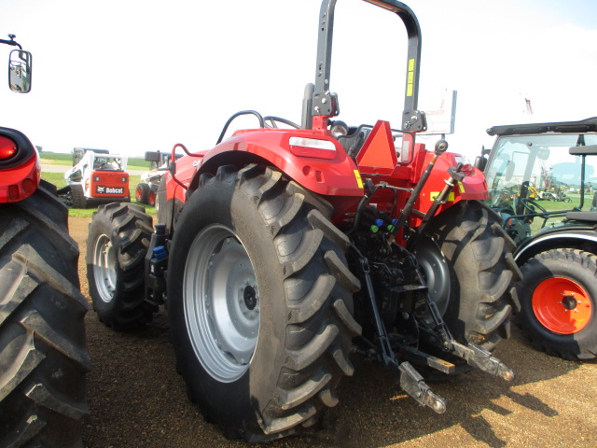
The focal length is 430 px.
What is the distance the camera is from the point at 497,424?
2.60 meters

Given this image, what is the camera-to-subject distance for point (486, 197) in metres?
2.93

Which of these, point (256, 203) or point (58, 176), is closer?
point (256, 203)

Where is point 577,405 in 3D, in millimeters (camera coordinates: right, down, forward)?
(1917, 1245, 2953)

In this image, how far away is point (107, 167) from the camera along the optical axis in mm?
13766

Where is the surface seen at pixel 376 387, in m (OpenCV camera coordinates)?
(0.52, 1.09, 2.86)

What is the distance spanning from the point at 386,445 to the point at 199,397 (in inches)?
41.1

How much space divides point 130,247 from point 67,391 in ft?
7.15

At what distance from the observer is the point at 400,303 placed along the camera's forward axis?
8.23 feet

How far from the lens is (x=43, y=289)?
1465mm

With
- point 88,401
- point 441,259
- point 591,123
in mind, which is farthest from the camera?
point 591,123

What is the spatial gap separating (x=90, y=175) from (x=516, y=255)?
12.2 metres

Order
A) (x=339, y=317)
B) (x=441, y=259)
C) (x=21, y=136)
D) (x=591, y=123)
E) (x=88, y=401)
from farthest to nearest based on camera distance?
1. (x=591, y=123)
2. (x=441, y=259)
3. (x=88, y=401)
4. (x=339, y=317)
5. (x=21, y=136)

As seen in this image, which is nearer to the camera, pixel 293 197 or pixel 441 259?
pixel 293 197

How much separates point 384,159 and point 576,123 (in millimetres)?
3192

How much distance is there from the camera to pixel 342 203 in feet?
6.96

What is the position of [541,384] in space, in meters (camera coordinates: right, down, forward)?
(1.85, 1.22, 3.28)

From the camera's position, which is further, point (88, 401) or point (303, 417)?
point (88, 401)

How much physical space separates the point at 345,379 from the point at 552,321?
251 cm

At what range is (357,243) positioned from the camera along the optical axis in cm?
269

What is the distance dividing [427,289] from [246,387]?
1191 millimetres

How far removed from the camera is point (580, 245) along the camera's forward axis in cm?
427

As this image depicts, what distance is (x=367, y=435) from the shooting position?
2357mm
